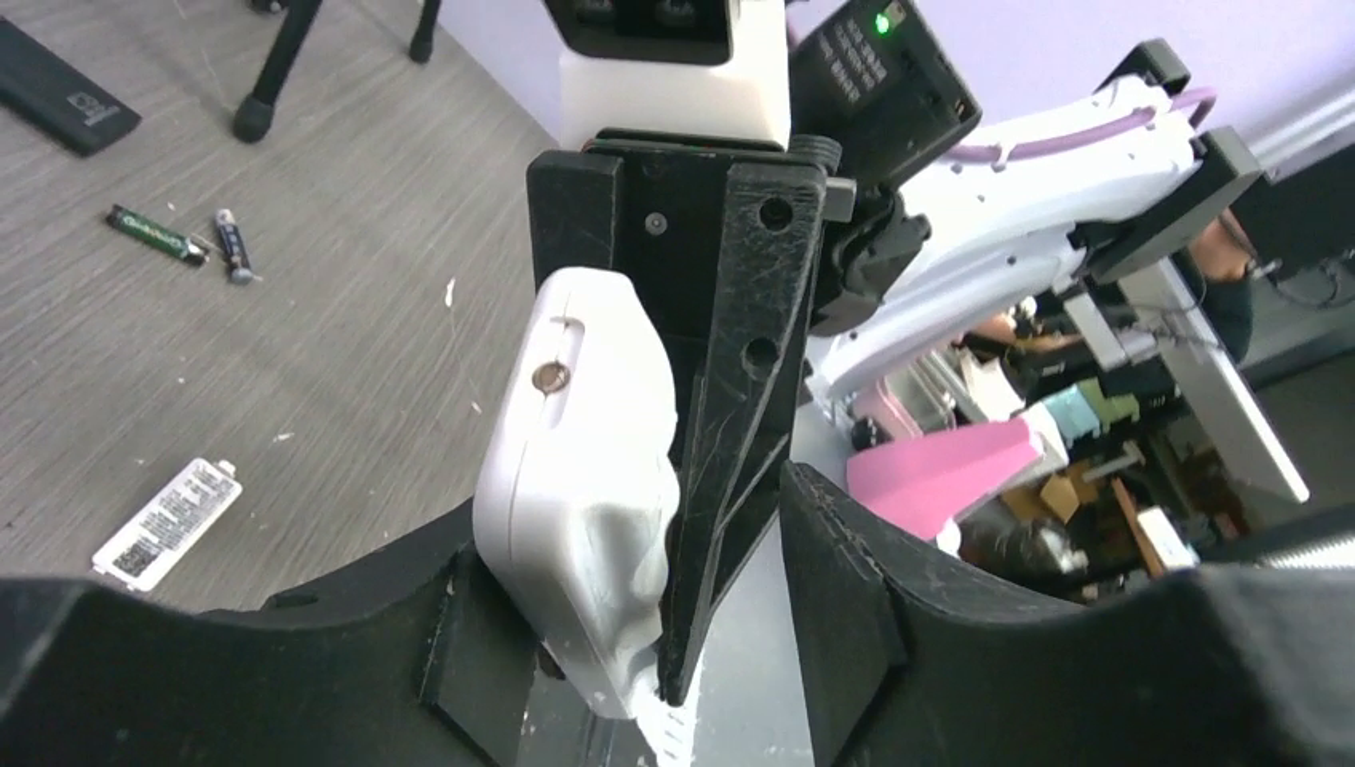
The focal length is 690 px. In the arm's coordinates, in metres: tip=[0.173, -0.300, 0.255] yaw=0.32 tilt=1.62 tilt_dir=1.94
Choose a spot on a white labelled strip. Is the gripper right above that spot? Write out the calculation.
White labelled strip: pixel (166, 524)
Spot straight below the gripper: (246, 736)
Gap right in the picture ≈ -0.063 m
Gap up in the picture ≈ 0.066 m
Picture right, in the arm's axes = (cos(yaw), sin(yaw)) = (cos(0.32), sin(0.32)) = (0.949, 0.315)
Picture up, in the arm's axes = (-sin(yaw), cos(yaw)) = (-0.315, 0.949)
Move = gap right * picture right + gap up * picture up = -0.063 * (0.949, 0.315) + 0.066 * (-0.315, 0.949) = (-0.081, 0.043) m
Target = tip + move = (0.173, -0.300) + (-0.081, 0.043) = (0.092, -0.257) m
Distance to move = sqrt((-0.081)^2 + 0.043^2) = 0.092 m
Lined up (within 0.02 m)? 0.092 >= 0.02, so no
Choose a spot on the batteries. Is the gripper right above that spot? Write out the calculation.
Batteries: pixel (157, 235)
Spot straight below the gripper: (246, 736)
Gap right in the picture ≈ -0.133 m
Gap up in the picture ≈ 0.197 m
Picture right, in the arm's axes = (cos(yaw), sin(yaw)) = (cos(0.32), sin(0.32)) = (0.949, 0.315)
Picture up, in the arm's axes = (-sin(yaw), cos(yaw)) = (-0.315, 0.949)
Move = gap right * picture right + gap up * picture up = -0.133 * (0.949, 0.315) + 0.197 * (-0.315, 0.949) = (-0.188, 0.145) m
Target = tip + move = (0.173, -0.300) + (-0.188, 0.145) = (-0.015, -0.155) m
Distance to move = sqrt((-0.188)^2 + 0.145^2) = 0.237 m
Lined up (within 0.02 m)? 0.237 >= 0.02, so no
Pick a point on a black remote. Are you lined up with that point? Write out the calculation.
Black remote: pixel (63, 96)
Spot straight below the gripper: (246, 736)
Gap right in the picture ≈ -0.196 m
Gap up in the picture ≈ 0.240 m
Picture right, in the arm's axes = (cos(yaw), sin(yaw)) = (cos(0.32), sin(0.32)) = (0.949, 0.315)
Picture up, in the arm's axes = (-sin(yaw), cos(yaw)) = (-0.315, 0.949)
Move = gap right * picture right + gap up * picture up = -0.196 * (0.949, 0.315) + 0.240 * (-0.315, 0.949) = (-0.262, 0.166) m
Target = tip + move = (0.173, -0.300) + (-0.262, 0.166) = (-0.089, -0.134) m
Distance to move = sqrt((-0.262)^2 + 0.166^2) = 0.310 m
Lined up (within 0.02 m)? 0.310 >= 0.02, so no
